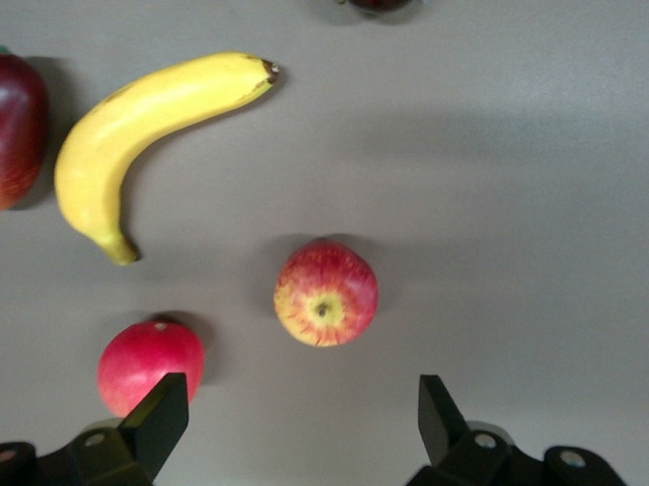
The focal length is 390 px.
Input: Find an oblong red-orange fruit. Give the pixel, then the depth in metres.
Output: (19, 128), 0.250 meters
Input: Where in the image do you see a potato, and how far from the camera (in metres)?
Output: no potato in view
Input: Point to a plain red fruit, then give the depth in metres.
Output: (151, 365), 0.283 meters
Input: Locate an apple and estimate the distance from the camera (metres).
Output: (327, 293), 0.262 meters
